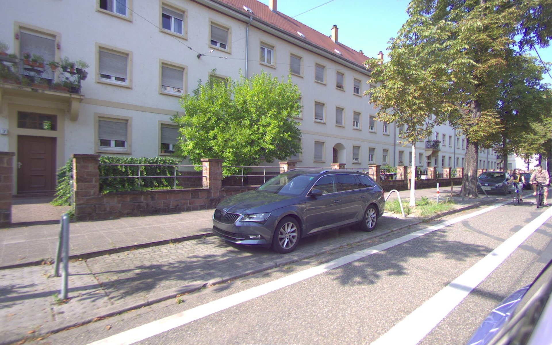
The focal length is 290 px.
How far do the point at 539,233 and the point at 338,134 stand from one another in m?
17.9

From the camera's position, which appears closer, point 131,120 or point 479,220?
point 479,220

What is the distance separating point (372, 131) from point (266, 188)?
23680 mm

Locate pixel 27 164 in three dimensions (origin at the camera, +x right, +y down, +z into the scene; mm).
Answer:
(-9565, -173, 11163)

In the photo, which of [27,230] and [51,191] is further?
[51,191]

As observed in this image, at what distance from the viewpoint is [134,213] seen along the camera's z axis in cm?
781

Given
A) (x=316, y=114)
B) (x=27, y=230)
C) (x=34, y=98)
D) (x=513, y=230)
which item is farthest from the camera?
(x=316, y=114)

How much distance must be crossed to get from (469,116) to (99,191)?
1630cm

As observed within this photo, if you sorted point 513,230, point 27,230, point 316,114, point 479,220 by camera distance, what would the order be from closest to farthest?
point 27,230, point 513,230, point 479,220, point 316,114

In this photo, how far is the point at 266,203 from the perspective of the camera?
5.15 meters

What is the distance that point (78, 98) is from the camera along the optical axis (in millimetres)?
11369

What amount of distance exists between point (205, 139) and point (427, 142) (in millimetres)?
31801

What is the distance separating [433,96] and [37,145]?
15.6m

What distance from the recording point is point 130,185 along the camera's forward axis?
8.28 metres

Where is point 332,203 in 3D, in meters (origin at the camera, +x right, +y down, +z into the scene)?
(1.27, 0.69, 6.02)

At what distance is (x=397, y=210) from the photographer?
9777mm

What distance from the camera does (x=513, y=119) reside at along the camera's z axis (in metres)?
21.5

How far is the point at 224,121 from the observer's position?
45.7ft

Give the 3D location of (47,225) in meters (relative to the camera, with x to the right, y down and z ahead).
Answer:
(-5.04, 1.21, 6.40)

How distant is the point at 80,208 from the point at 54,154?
21.4ft

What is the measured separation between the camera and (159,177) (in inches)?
351

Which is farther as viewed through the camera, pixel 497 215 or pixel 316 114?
pixel 316 114

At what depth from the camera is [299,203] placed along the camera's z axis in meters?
5.45
